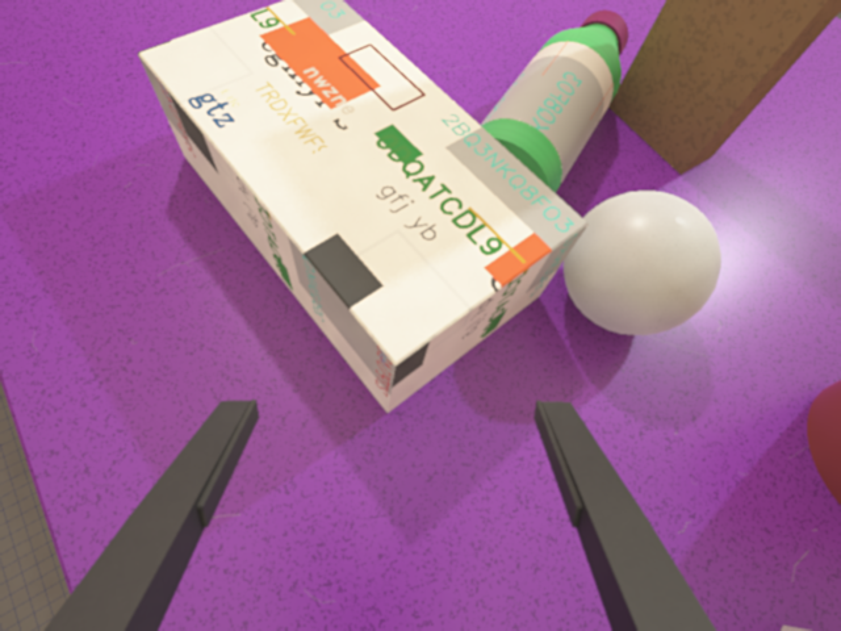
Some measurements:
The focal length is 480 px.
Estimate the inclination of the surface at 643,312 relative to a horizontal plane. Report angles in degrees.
74

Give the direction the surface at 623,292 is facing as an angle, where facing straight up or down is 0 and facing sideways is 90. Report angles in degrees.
65

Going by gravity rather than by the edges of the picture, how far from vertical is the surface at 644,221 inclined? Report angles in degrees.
67

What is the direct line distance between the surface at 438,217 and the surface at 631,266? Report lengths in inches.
3.0

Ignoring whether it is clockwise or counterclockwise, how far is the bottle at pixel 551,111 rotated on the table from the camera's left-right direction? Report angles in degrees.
59

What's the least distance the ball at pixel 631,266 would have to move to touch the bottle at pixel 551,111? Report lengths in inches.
0.7

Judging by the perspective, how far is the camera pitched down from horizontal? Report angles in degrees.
63

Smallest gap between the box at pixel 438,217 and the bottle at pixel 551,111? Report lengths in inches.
0.2

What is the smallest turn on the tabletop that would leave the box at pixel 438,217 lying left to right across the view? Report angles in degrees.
50

